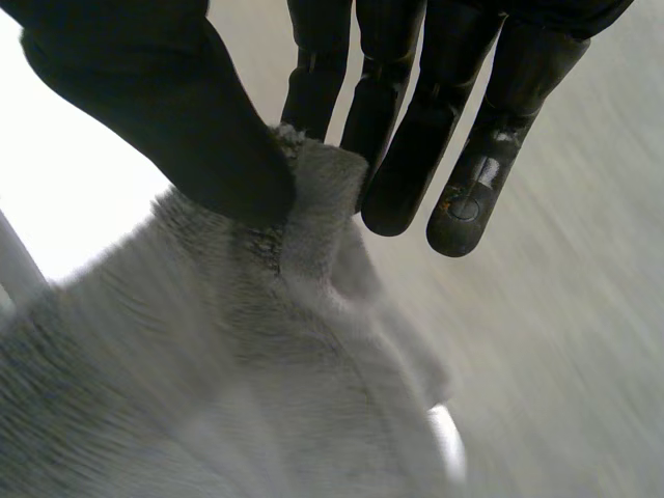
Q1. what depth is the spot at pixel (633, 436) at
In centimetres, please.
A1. 59.6 centimetres

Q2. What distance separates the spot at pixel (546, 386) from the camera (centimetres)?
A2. 63.2 centimetres

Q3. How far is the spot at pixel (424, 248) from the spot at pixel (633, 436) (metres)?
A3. 0.408 metres

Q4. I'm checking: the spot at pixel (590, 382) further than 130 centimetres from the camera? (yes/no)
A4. No

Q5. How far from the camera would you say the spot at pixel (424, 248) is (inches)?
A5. 26.3 inches

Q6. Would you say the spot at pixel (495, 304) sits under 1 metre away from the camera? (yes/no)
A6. Yes

